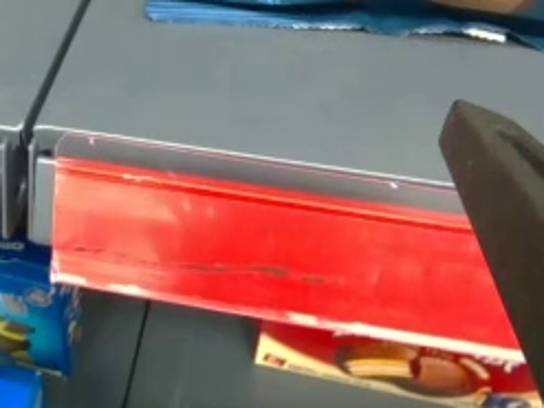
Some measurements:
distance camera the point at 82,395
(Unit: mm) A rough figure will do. 557
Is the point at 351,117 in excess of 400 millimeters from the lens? nope
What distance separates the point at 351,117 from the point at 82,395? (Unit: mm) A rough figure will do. 417
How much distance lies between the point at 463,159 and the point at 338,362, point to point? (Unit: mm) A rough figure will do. 478
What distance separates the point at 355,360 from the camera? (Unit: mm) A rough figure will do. 581
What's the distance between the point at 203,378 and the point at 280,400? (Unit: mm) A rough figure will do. 61
